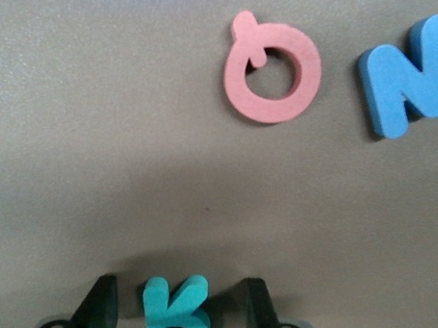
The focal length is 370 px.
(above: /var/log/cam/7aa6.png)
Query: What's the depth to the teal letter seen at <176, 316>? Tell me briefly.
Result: Roughly 5.6 in.
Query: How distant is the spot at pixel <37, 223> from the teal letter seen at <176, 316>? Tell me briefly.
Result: Roughly 2.6 in.
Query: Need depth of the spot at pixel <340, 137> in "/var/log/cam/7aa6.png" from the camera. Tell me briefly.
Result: Roughly 5.4 in.
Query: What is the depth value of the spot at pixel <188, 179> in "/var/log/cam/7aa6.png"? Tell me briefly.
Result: Estimated at 5.5 in.
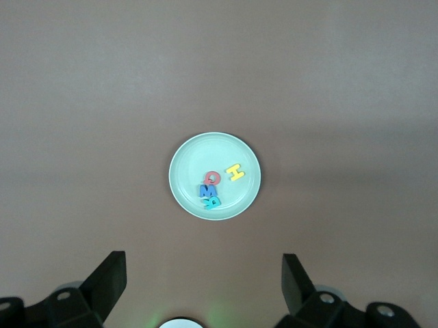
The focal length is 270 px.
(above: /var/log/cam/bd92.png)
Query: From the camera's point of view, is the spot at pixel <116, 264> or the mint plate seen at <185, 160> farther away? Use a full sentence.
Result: The mint plate seen at <185, 160> is the more distant one.
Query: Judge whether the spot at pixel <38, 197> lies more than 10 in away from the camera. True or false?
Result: True.
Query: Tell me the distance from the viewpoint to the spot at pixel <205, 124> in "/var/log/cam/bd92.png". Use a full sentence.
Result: The camera is 22.6 in from the spot at pixel <205, 124> in "/var/log/cam/bd92.png".
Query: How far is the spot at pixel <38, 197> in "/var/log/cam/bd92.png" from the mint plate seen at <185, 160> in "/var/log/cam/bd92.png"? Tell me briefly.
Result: That's roughly 14.2 in.
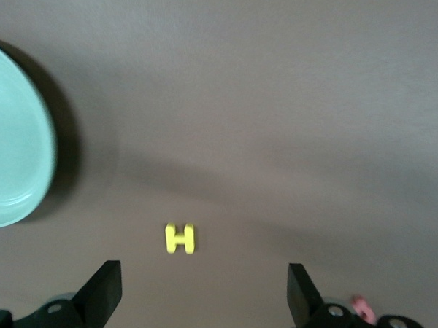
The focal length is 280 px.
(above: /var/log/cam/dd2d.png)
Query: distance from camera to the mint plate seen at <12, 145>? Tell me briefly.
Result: It's roughly 11.5 in from the lens.
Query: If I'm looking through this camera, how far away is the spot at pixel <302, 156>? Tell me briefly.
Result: Depth: 10.6 in.
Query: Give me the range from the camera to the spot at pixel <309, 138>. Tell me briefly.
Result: Looks like 10.4 in.
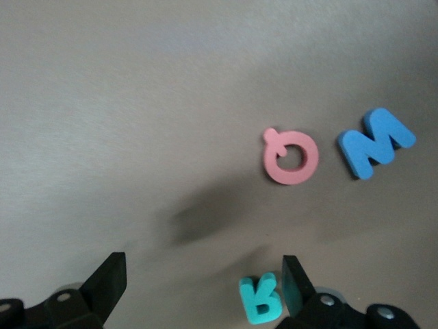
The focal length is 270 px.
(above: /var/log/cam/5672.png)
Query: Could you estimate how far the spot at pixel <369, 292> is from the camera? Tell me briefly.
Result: The spot at pixel <369, 292> sits about 7.3 in away.
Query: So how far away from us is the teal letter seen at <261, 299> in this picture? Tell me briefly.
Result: The depth is 7.0 in.
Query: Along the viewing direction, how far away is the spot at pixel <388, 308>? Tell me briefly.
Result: About 3.8 in from the camera.
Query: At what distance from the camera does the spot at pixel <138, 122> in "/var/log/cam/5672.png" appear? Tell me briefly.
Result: Its depth is about 6.4 in.
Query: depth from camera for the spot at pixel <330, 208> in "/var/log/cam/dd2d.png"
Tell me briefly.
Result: That's 11.1 in.
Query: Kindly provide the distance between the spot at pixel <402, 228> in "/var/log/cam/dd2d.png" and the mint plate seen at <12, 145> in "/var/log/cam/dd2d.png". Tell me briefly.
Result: Approximately 16.0 in.
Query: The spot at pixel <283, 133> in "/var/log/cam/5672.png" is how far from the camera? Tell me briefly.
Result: Roughly 6.1 in.
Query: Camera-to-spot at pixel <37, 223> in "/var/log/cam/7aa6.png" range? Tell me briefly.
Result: 5.6 in.
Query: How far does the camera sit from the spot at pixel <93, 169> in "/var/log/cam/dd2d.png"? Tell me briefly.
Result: Estimated at 11.6 in.
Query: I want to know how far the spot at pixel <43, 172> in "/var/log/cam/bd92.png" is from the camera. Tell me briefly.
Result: About 23.5 in.
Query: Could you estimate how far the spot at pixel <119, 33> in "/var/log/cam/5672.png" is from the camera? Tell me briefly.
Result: Roughly 5.9 in from the viewpoint.
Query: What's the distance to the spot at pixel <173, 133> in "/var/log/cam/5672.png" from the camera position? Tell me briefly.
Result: About 6.4 in.
